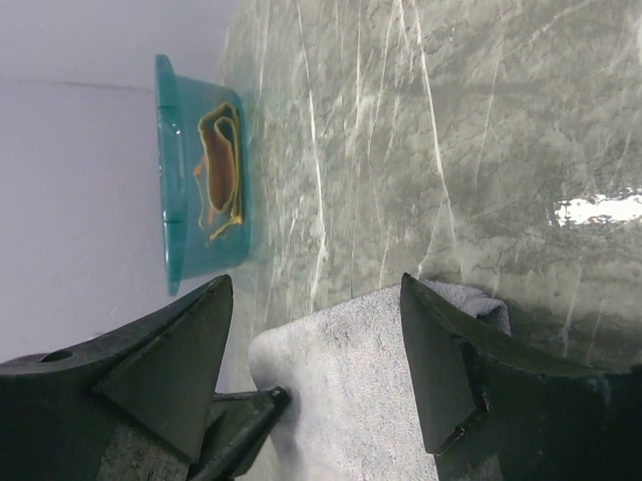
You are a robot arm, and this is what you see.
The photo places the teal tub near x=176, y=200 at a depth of 14 inches.
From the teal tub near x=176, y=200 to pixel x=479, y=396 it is 13 inches.
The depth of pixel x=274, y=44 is 12 inches.
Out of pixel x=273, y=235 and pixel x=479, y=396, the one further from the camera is pixel x=273, y=235.
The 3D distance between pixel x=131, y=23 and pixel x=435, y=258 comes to 19 inches.
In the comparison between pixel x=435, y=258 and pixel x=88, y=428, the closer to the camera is pixel x=88, y=428.
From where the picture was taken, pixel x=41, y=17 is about 17 inches away.
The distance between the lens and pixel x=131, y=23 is 18 inches.
